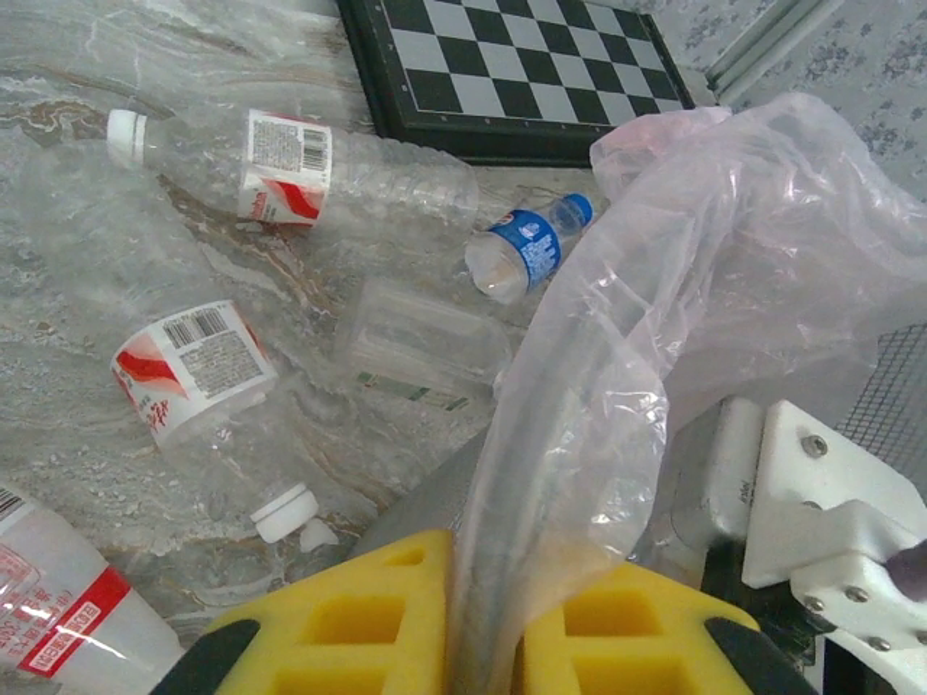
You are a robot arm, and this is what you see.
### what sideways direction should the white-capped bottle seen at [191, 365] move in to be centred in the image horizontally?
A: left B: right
B

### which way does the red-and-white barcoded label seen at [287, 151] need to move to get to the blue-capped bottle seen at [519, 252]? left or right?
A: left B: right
B

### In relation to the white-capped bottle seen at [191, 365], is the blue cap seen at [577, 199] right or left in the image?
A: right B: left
A

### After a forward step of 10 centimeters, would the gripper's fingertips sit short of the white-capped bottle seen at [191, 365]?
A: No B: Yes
B

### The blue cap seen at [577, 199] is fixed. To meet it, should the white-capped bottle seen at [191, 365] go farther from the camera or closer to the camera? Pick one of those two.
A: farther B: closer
A

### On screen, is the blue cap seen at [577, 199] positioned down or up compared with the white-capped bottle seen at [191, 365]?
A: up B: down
A

